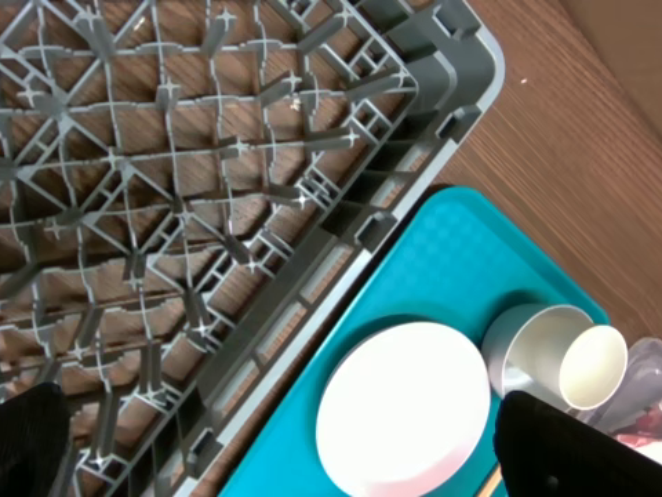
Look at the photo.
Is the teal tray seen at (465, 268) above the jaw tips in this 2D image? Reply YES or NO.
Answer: YES.
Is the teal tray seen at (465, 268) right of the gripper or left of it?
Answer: right
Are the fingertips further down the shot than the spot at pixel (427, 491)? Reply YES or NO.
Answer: NO.
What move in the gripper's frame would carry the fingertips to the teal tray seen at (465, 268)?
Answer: Right 181 millimetres, then down 140 millimetres, then forward 322 millimetres.
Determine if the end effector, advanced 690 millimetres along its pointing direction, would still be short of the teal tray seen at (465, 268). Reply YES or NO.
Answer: NO.
